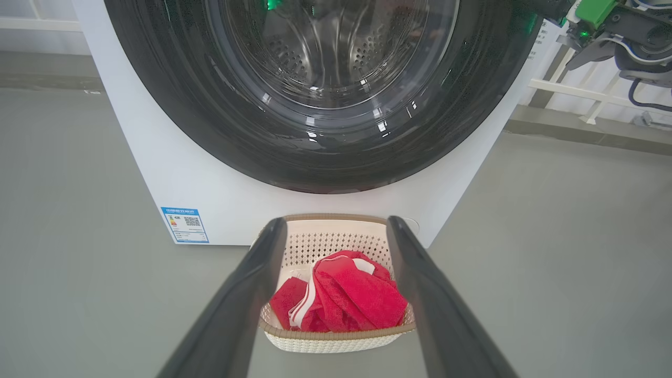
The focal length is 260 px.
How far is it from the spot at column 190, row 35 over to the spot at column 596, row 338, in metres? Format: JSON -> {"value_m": 0.965}
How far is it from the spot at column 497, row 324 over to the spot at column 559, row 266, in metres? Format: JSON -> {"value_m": 0.326}
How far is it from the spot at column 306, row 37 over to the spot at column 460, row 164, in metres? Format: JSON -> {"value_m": 0.338}
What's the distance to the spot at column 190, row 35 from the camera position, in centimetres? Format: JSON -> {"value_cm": 29.2}
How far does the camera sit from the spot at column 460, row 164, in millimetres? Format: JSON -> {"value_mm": 473}
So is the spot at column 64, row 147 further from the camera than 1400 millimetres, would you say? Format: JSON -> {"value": false}
